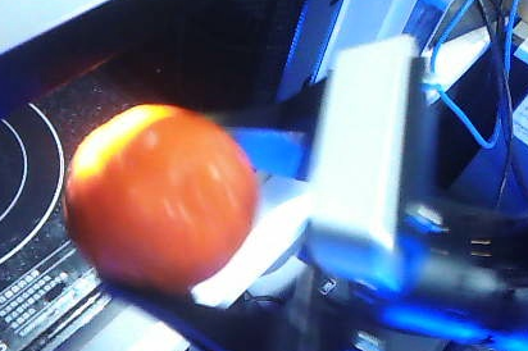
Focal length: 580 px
1. In the real world, how wide is the glowing orange (m)? Reply in plain English.
The physical width of the glowing orange comes out to 0.073m.
2. How far away does the glowing orange sit from the point where this was shot (m)? Reply in plain English.
The estimated depth of the glowing orange from the camera is 0.211m.
